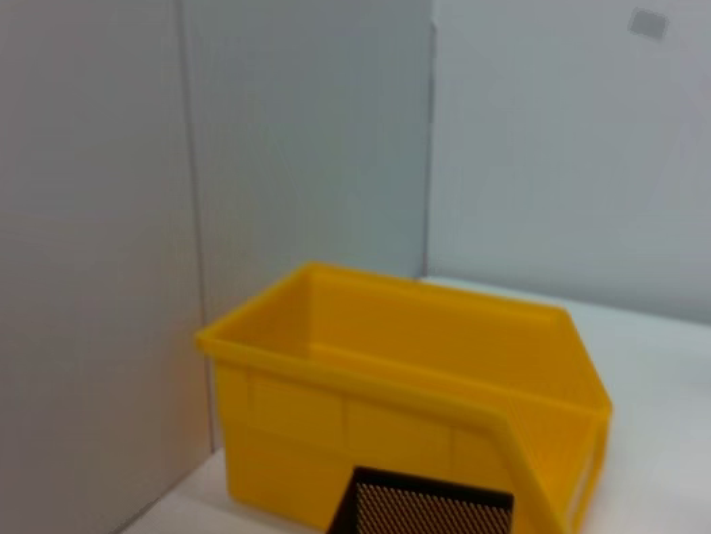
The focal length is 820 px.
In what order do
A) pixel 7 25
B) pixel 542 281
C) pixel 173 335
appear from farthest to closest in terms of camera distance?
pixel 542 281, pixel 173 335, pixel 7 25

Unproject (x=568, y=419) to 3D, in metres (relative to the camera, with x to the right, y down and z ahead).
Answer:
(0.134, 0.096, 0.525)

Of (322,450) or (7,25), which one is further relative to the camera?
(322,450)

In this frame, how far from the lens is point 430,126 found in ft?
2.812

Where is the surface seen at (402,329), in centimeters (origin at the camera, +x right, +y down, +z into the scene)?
(3.2, 4.3, 56.2)

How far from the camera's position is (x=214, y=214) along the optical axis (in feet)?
1.744

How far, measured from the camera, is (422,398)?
0.418 metres

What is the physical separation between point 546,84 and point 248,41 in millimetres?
367

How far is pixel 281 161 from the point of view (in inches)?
23.51

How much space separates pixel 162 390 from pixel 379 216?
1.069 feet

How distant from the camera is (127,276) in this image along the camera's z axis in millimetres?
466

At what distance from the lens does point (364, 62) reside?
2.278ft

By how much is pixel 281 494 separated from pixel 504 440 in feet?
0.538

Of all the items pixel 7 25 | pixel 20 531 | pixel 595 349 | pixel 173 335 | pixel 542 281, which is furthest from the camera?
pixel 542 281

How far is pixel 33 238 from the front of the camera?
39.9 cm

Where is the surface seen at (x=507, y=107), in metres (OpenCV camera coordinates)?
(0.149, -0.157, 0.822)

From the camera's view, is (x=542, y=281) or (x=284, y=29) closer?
(x=284, y=29)

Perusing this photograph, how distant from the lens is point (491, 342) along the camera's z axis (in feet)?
1.760

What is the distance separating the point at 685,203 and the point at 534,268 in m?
0.157

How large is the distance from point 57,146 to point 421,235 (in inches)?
21.07

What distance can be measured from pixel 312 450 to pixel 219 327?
0.091 meters

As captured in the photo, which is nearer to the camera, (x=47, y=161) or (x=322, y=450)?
(x=47, y=161)

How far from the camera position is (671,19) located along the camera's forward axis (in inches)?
29.25
